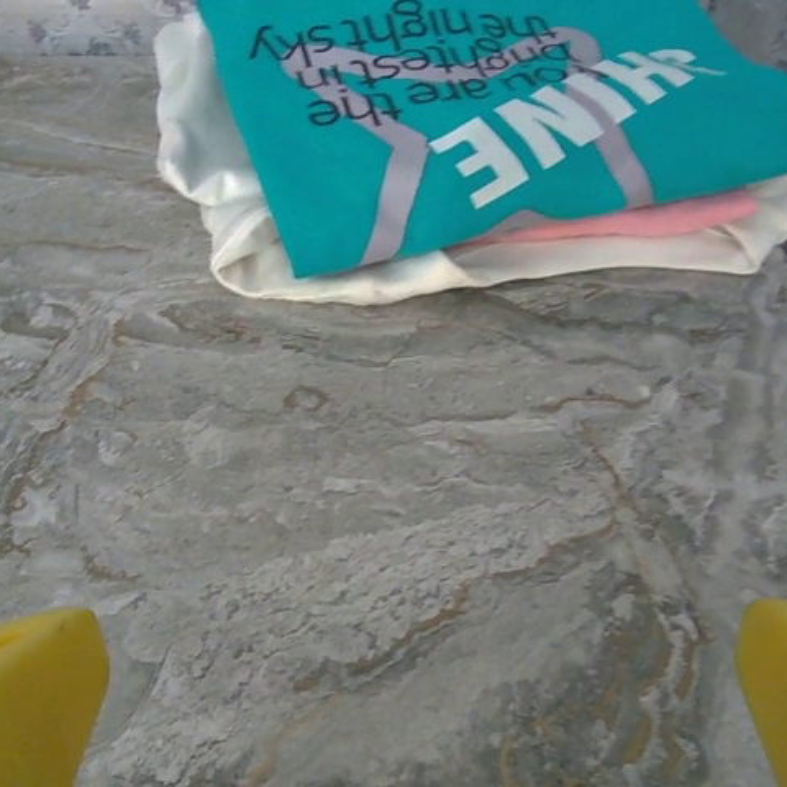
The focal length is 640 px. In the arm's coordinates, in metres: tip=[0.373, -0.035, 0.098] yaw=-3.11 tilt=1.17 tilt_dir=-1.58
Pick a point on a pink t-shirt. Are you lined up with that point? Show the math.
Pink t-shirt: pixel (627, 222)
Where the gripper would land, going straight down: (395, 762)
Error right in the image: about 0.095 m
Error up in the image: about 0.198 m
Image right, in the arm's axes = (cos(yaw), sin(yaw)) = (cos(-3.11), sin(-3.11)) = (-1.000, -0.032)
Image up, in the arm's axes = (-sin(yaw), cos(yaw)) = (0.032, -1.000)
Move = error right * image right + error up * image up = 0.095 * (-1.000, -0.032) + 0.198 * (0.032, -1.000) = (-0.089, -0.201) m
Target = tip + move = (0.373, -0.035) + (-0.089, -0.201) = (0.284, -0.236) m
Distance to move = sqrt((-0.089)^2 + (-0.201)^2) = 0.220 m
Lined up (within 0.02 m)? 0.220 >= 0.02, so no
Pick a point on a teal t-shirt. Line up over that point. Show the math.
Teal t-shirt: pixel (512, 99)
Where the gripper would land, going straight down: (395, 762)
Error right in the image: about 0.040 m
Error up in the image: about 0.216 m
Image right, in the arm's axes = (cos(yaw), sin(yaw)) = (cos(-3.11), sin(-3.11)) = (-1.000, -0.032)
Image up, in the arm's axes = (-sin(yaw), cos(yaw)) = (0.032, -1.000)
Move = error right * image right + error up * image up = 0.040 * (-1.000, -0.032) + 0.216 * (0.032, -1.000) = (-0.033, -0.217) m
Target = tip + move = (0.373, -0.035) + (-0.033, -0.217) = (0.340, -0.252) m
Distance to move = sqrt((-0.033)^2 + (-0.217)^2) = 0.219 m
Lined up to begin with (within 0.02 m)? 0.219 >= 0.02, so no
